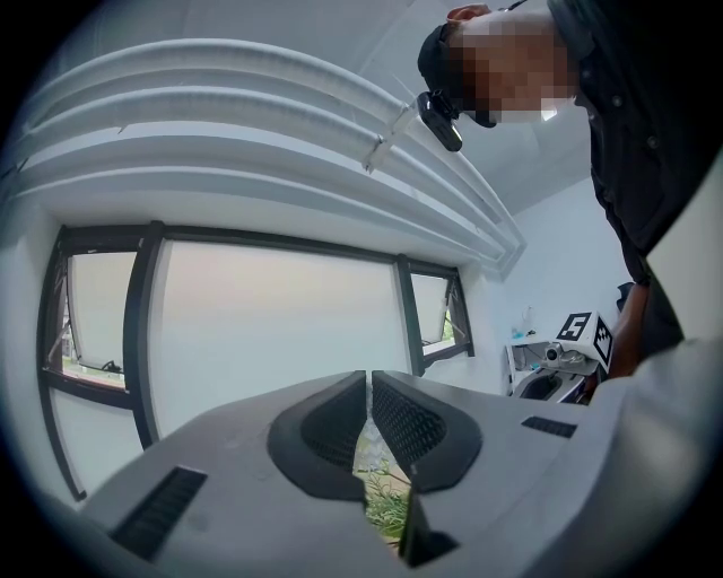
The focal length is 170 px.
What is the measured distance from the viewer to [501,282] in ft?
6.55

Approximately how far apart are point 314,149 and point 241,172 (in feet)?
1.18

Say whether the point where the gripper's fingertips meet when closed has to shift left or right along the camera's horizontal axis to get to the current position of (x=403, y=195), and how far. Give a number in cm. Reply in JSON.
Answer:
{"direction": "right", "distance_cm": 24.5}

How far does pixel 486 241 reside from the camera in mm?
1630

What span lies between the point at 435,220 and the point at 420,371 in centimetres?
120.2

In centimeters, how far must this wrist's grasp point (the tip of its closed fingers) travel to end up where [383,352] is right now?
111.5

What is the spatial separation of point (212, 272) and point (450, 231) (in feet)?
5.82

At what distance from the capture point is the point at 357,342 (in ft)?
3.49

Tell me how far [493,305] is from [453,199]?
1264mm

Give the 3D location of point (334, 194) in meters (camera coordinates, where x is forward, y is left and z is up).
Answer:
(0.848, 0.161, 0.512)

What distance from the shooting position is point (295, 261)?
3.192 ft

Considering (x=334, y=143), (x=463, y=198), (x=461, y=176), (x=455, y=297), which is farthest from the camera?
(x=455, y=297)

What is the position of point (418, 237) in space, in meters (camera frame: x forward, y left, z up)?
(1.129, -0.374, 0.359)

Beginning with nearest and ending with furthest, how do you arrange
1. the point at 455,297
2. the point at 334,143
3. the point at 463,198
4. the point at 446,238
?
1. the point at 334,143
2. the point at 463,198
3. the point at 446,238
4. the point at 455,297

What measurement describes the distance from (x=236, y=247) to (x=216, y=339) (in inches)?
19.47

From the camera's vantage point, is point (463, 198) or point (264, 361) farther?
point (463, 198)

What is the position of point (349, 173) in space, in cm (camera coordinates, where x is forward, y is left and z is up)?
(80.2, 8.0, 61.7)

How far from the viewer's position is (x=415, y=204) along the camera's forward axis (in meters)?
1.10

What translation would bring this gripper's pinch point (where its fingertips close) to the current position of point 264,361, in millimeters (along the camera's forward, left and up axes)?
(648, 515, -317)

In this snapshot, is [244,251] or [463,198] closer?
[244,251]

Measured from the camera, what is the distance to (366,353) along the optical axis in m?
1.08

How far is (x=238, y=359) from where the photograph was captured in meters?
0.69

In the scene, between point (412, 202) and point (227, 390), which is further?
point (412, 202)

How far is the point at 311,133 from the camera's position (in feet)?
1.76

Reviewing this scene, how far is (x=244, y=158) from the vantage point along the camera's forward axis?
58.0 cm

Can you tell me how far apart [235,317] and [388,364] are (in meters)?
0.99

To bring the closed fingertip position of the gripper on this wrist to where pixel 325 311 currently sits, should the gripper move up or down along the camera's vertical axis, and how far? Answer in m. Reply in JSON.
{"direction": "down", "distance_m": 0.079}
